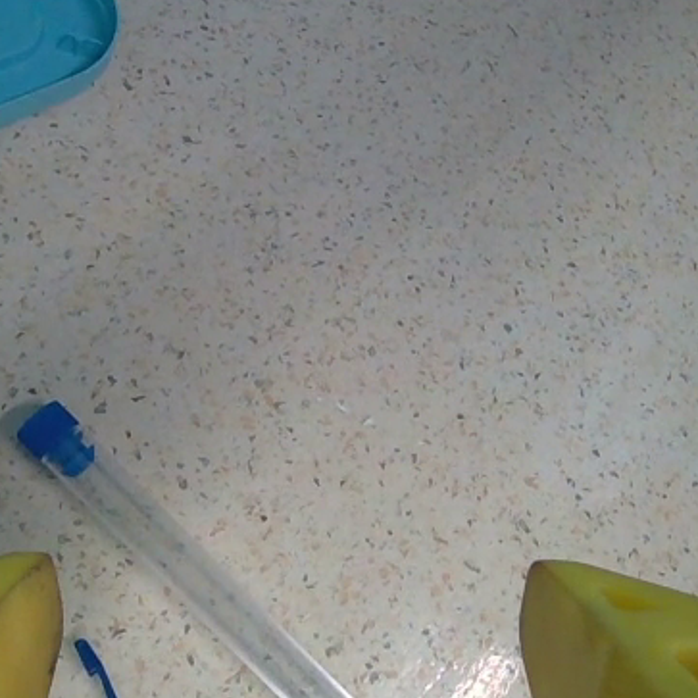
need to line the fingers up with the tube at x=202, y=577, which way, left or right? Left, that's it.
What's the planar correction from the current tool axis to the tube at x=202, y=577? It's 2.5 cm to the left and 9.1 cm down in the gripper's frame.
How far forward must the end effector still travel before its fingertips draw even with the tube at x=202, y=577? I'd say 9.1 cm.
